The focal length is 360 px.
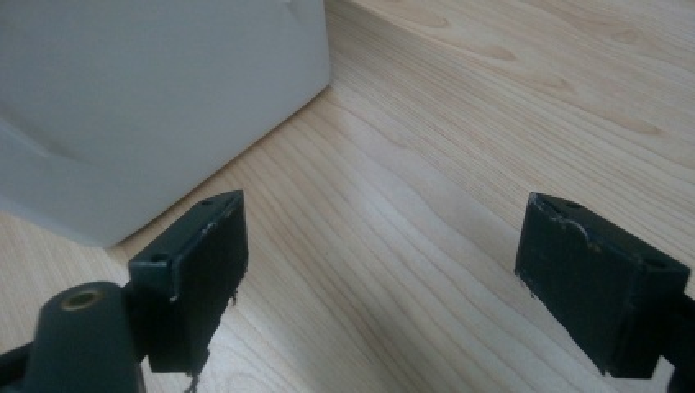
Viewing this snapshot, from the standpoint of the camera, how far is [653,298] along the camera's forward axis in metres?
0.063

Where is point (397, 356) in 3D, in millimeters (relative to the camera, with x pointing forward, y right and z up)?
(139, 20, -63)

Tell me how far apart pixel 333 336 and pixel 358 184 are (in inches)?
2.88

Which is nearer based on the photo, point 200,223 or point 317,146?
point 200,223

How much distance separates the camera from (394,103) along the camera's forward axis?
0.204 meters

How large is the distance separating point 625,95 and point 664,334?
7.00 inches

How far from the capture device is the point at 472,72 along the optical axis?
0.211m

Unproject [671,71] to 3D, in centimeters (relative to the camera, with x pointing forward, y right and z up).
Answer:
(19.8, 18.1, 7.0)

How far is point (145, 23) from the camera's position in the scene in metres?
0.114

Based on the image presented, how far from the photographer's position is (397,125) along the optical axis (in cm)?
19.6

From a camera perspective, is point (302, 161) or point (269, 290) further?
point (302, 161)

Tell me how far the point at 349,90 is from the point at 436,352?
0.148 metres

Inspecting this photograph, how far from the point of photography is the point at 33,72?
101mm

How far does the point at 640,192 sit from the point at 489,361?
0.355 ft

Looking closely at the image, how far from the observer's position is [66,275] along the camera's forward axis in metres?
0.169

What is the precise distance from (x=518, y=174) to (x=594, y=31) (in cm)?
12.3

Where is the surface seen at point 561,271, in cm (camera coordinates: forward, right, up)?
(8.1, 4.9, -1.7)

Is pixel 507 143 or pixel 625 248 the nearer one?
pixel 625 248

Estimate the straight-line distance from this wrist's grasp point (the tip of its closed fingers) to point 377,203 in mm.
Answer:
61

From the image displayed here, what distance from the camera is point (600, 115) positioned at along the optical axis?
188 mm

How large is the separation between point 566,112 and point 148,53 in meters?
0.199

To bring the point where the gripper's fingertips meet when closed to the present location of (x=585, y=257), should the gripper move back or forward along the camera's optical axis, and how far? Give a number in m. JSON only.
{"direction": "back", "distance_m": 0.039}

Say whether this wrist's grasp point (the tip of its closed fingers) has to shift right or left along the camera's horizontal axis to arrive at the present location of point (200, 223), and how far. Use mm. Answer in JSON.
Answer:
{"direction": "left", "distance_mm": 40}

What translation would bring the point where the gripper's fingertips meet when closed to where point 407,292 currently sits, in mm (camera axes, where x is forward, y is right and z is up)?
(39, 17, -34)

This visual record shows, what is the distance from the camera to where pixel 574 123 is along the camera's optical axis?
0.187 m

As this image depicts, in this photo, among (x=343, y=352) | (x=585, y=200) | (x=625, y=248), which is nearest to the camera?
(x=625, y=248)

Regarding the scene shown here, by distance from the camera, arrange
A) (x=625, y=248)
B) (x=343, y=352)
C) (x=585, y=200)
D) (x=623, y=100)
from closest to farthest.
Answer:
1. (x=625, y=248)
2. (x=343, y=352)
3. (x=585, y=200)
4. (x=623, y=100)
